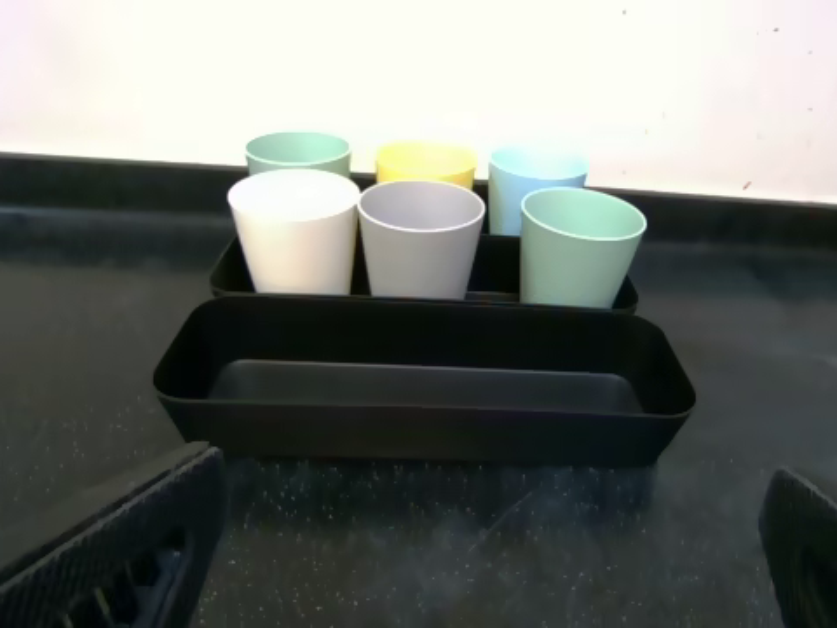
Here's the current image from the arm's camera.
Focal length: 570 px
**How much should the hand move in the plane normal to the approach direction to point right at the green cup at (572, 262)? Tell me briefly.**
The gripper should go 4.7 cm right and 4.5 cm down.

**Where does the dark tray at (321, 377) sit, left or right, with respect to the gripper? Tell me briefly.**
Going by the photo, left.

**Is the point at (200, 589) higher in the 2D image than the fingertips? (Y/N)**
N.

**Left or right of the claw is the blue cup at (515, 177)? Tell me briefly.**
Hmm, right.

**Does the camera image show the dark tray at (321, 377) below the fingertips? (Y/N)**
N.

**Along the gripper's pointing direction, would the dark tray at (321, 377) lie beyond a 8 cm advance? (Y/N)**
Y.

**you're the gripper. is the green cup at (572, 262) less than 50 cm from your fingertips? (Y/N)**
Y.

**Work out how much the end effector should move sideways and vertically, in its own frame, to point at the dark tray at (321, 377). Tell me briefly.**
The gripper should go 9.8 cm left and 10.7 cm down.

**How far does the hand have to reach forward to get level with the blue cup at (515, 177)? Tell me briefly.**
Looks like 33.4 cm.

